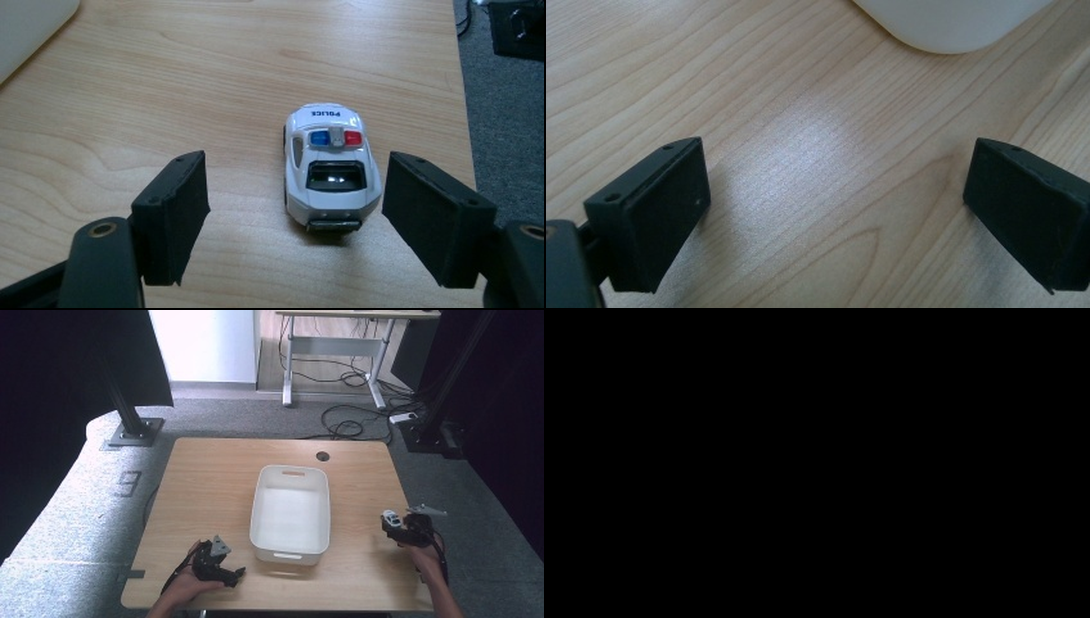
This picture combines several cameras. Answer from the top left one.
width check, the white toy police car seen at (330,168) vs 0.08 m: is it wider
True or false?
False
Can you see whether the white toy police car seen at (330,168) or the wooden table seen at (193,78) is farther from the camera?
The wooden table is the more distant one.
